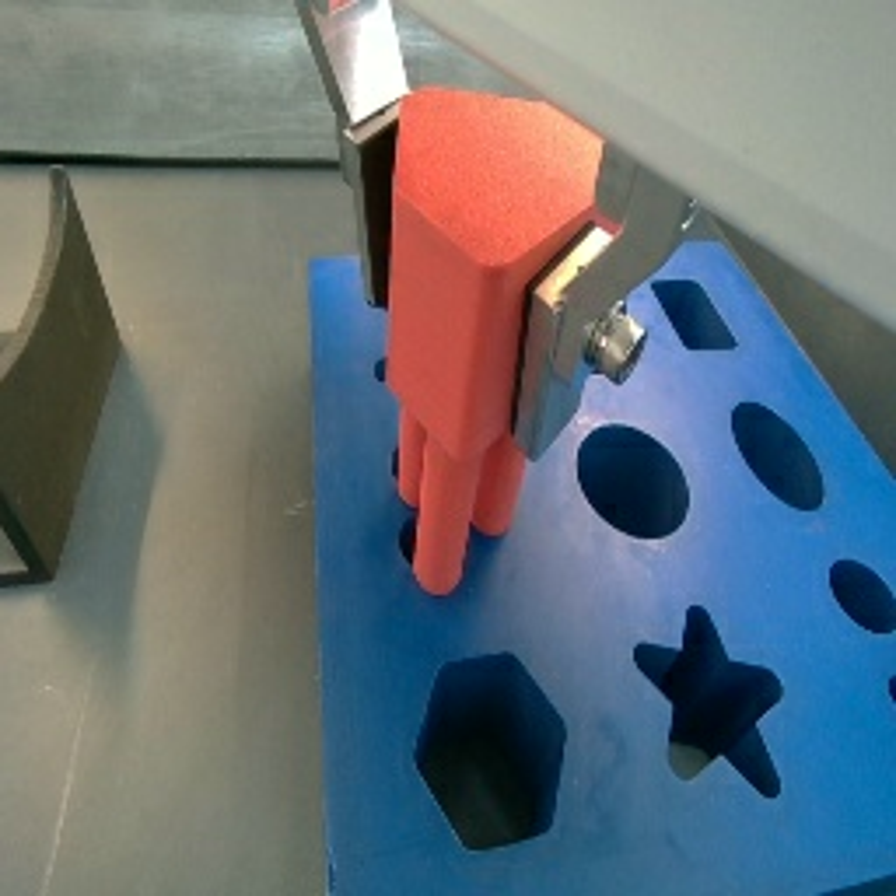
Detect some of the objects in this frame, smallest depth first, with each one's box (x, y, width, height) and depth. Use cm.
1. blue shape sorting board: [312, 242, 584, 654]; 19.0 cm
2. black curved bracket: [0, 168, 119, 420]; 23.1 cm

